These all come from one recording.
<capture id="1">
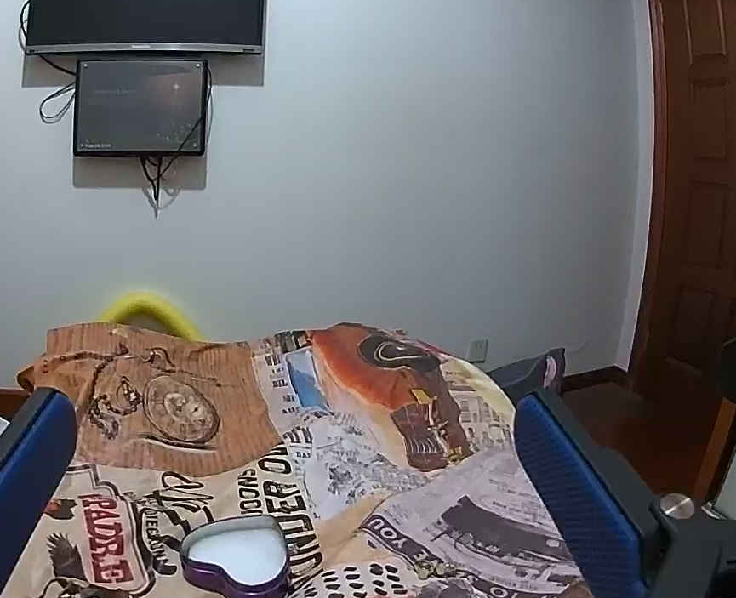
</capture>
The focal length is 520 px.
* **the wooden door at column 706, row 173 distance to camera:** 1.8 m
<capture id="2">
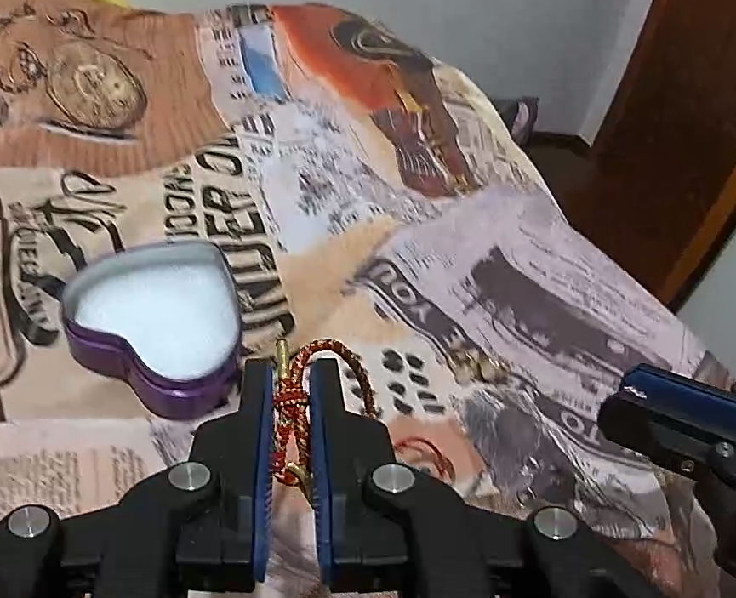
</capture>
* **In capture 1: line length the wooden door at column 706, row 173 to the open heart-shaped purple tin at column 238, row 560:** 2.1 m
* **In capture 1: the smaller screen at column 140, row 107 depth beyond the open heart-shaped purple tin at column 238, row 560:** 0.9 m
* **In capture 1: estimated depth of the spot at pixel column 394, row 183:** 1.7 m
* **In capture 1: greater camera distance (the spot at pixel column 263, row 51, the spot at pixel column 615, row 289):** the spot at pixel column 615, row 289
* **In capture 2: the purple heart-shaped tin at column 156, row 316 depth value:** 0.3 m
